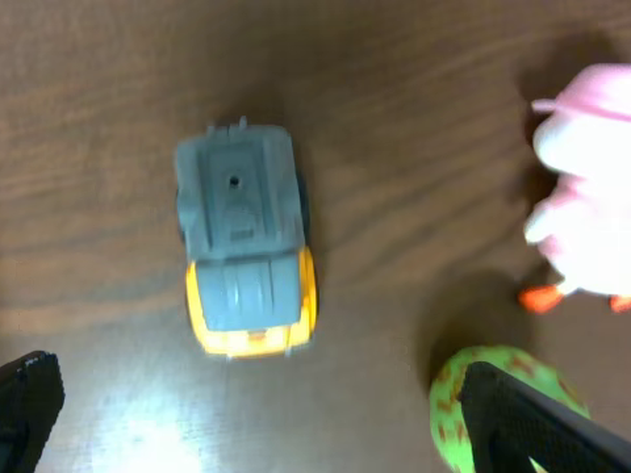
Q1. How far is the grey toy car at column 242, row 205 from where the fingertips are? Tell me briefly.
A1. 8.1 cm, roughly.

